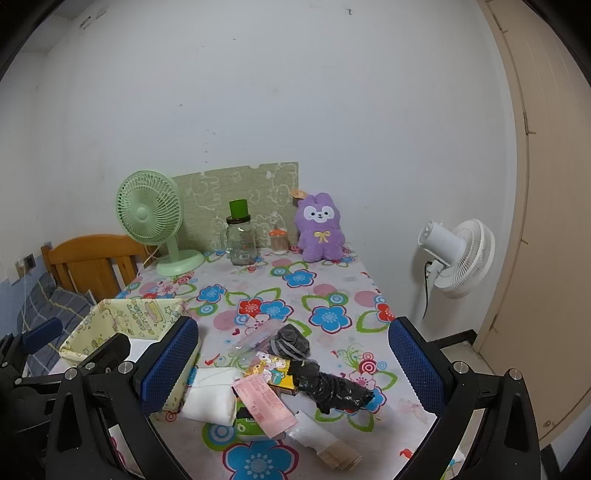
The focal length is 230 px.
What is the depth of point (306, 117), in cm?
62.6
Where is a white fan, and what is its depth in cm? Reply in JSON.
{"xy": [462, 252], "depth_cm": 58.8}
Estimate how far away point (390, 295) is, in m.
0.877
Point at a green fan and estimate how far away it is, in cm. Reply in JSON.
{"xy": [148, 197], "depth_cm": 48.3}
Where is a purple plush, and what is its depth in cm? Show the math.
Pixel: (317, 215)
Endpoints: (298, 230), (339, 225)
Size in pixels = √((339 − 298)² + (230 − 225)²) = 41 px
Physical size ≈ 12.1 cm
Depth = focal length × physical size / size in pixels = 230 × 12.1 / 41 = 67.9 cm
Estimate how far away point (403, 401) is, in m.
0.227
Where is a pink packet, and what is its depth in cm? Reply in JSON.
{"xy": [263, 404], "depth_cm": 22.0}
